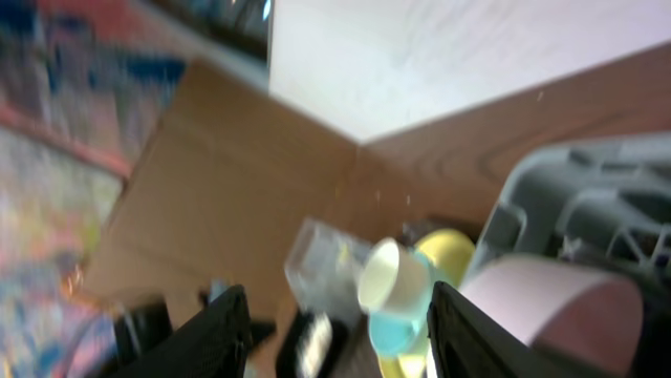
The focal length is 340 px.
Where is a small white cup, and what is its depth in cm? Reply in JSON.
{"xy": [394, 279], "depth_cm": 32.3}
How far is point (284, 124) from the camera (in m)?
1.122
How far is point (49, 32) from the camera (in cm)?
102.6
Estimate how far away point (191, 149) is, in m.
1.066
